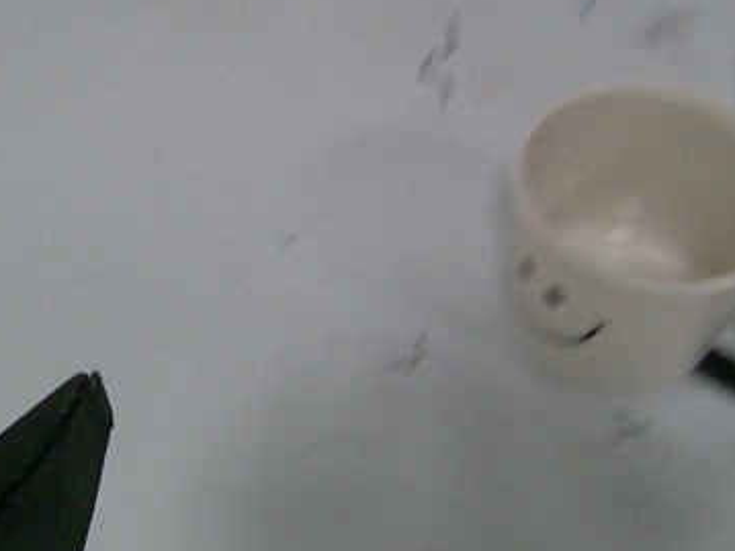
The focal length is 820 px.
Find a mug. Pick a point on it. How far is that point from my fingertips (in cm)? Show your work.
Where the fingertips would meet: at (421, 380), depth ≈ 10.2 cm
Mug: at (652, 207), depth ≈ 35.4 cm
Ahead = object depth - fingertip depth = 35.4 - 10.2 = 25.2 cm
Right of the fingertips ≈ 12.2 cm
Down from the fingertips ≈ -2.2 cm
Straight-line distance = √(ahead² + right² + down²) = √(25.2² + 12.2² + (-2.2)²) = 28.1 cm
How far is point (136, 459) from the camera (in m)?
0.314
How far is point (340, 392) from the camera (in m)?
0.328
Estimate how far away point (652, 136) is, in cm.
31.9
